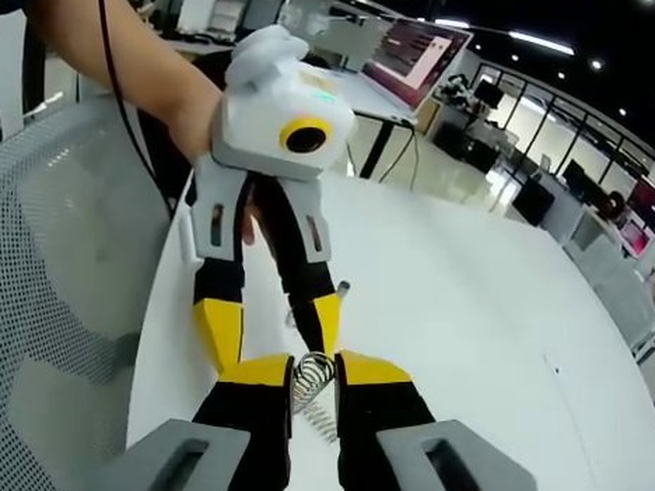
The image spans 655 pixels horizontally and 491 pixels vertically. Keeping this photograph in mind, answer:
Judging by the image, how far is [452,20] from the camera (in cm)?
427.9

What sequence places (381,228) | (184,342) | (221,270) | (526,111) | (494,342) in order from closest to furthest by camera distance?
(221,270)
(184,342)
(494,342)
(381,228)
(526,111)

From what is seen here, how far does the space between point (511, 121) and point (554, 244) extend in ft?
17.127

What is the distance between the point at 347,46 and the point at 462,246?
543.6 cm

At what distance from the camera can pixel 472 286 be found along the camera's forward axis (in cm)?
46.4

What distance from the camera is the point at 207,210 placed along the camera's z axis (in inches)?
5.98

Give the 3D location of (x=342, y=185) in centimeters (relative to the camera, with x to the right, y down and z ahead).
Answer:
(2.9, -11.7, 57.0)

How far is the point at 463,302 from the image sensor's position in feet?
1.379

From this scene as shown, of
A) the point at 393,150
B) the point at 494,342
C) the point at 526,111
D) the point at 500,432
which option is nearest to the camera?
the point at 500,432

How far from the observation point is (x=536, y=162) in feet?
13.884

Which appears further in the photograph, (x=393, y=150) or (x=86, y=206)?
(x=393, y=150)

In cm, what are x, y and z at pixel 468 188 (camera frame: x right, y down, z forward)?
(193.4, -75.3, 368.7)

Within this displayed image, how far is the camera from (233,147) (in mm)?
147

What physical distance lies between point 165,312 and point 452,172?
433.5 cm

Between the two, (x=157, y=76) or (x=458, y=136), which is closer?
(x=157, y=76)

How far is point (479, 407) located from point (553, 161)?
5498 mm

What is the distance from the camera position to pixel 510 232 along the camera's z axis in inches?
29.41

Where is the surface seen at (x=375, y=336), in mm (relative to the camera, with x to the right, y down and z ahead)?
(55, 102, 318)

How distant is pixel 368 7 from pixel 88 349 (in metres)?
6.292

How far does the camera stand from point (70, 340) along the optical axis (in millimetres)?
158

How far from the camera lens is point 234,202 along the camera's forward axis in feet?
0.535

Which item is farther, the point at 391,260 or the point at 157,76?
the point at 391,260

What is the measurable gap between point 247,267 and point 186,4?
17.918 feet
